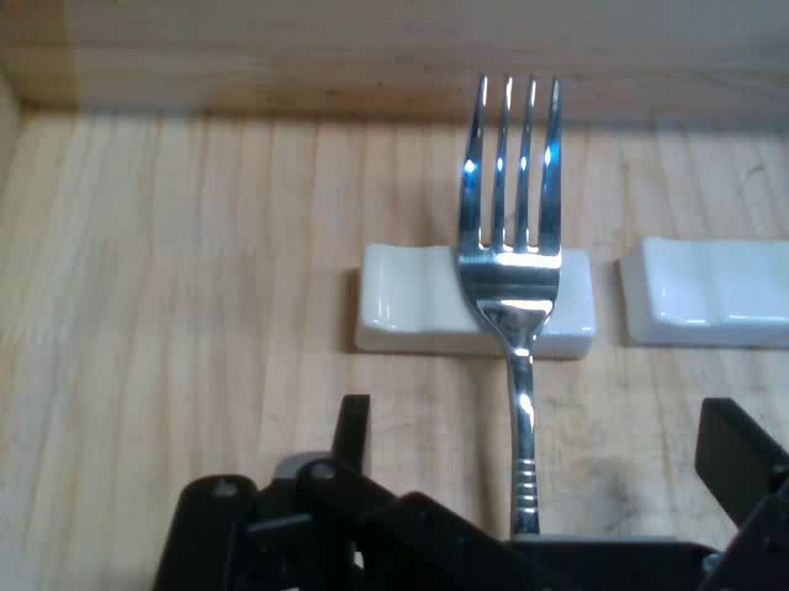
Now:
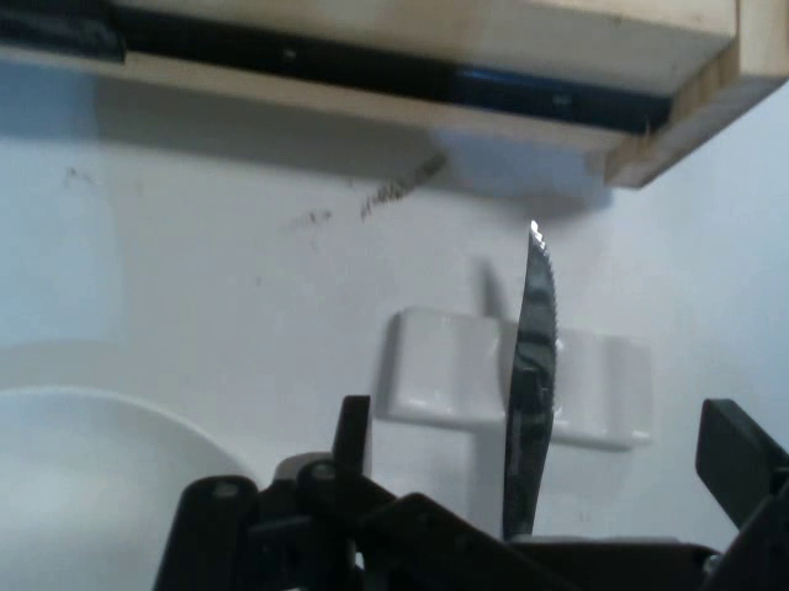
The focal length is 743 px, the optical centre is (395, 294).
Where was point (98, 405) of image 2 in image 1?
out of view
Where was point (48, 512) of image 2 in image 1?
out of view
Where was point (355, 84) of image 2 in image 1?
out of view
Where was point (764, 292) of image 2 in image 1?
out of view
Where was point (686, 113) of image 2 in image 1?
out of view
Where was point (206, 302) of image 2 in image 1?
out of view
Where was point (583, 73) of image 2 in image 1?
out of view
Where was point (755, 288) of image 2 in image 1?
out of view
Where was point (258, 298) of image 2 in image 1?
out of view
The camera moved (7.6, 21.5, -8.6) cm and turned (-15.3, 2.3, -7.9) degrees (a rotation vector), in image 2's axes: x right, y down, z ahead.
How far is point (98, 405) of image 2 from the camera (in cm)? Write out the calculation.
Match in image 1: out of view, so can't triangulate
Estimated depth ≈ 25.0 cm
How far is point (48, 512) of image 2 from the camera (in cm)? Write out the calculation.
Match in image 1: out of view, so can't triangulate
Estimated depth ≈ 25.3 cm
